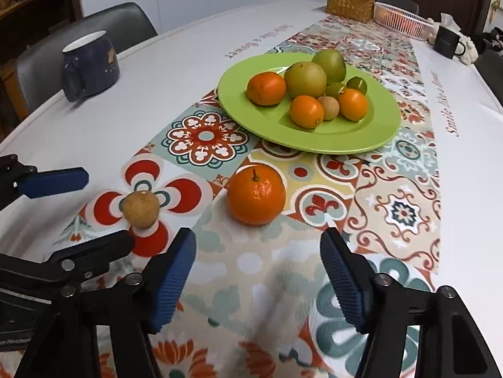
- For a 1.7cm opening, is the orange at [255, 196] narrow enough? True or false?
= false
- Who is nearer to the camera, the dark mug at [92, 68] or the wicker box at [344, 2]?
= dark mug
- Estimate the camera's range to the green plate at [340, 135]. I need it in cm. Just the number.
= 22.2
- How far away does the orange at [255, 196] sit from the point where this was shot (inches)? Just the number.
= 6.0
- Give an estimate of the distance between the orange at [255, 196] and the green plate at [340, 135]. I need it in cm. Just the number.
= 11.7
